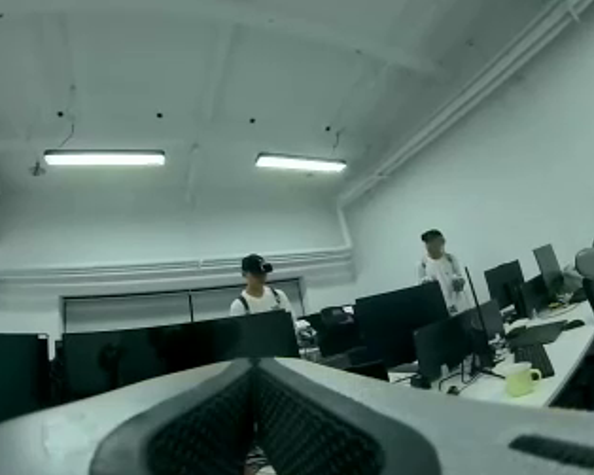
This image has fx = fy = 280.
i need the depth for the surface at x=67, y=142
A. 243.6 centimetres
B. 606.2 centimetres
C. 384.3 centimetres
A

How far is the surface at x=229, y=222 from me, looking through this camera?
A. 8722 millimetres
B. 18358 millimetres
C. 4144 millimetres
C

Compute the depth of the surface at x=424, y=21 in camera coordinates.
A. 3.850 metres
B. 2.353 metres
B

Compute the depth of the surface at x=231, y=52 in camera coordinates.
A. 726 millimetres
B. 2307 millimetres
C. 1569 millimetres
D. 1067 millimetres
B

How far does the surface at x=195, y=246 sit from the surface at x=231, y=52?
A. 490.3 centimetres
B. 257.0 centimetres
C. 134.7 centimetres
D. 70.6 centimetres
B

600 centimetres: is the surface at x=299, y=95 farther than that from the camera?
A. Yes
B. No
B

